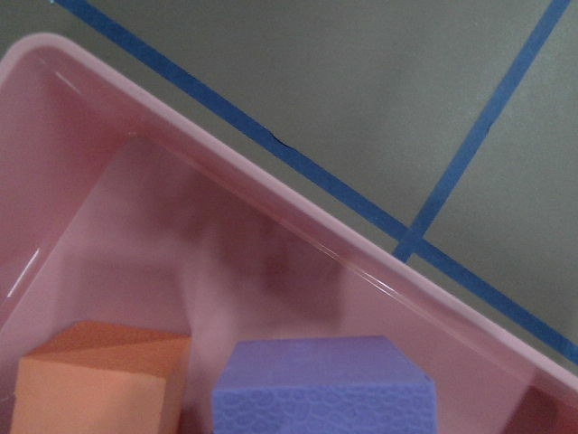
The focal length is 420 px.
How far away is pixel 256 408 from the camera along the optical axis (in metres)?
0.142

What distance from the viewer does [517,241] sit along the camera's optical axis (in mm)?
249

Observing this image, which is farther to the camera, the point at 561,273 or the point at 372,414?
the point at 561,273

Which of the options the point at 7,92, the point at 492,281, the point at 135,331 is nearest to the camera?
the point at 7,92

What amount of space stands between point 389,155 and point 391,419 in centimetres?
14.7

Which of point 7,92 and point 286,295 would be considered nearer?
point 7,92

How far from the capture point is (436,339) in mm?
246

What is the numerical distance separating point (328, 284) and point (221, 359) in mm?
74

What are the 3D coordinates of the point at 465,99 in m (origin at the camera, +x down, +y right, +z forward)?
(-0.070, 0.103, 0.246)

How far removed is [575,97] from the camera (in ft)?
0.818

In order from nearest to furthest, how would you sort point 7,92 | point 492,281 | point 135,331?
point 7,92
point 135,331
point 492,281

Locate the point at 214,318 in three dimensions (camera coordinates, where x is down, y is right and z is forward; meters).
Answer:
(0.056, -0.042, 0.237)

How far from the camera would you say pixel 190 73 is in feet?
0.772

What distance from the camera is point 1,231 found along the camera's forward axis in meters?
0.181

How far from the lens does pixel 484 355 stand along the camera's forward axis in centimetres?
24.7

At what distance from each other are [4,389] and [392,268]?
0.735ft

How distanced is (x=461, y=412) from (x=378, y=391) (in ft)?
0.454

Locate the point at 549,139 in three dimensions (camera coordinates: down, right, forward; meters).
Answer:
(-0.047, 0.155, 0.249)

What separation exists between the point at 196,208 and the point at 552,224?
210 millimetres

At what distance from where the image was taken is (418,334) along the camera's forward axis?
245 mm

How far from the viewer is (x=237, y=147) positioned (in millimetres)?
238

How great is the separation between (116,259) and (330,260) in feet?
0.394
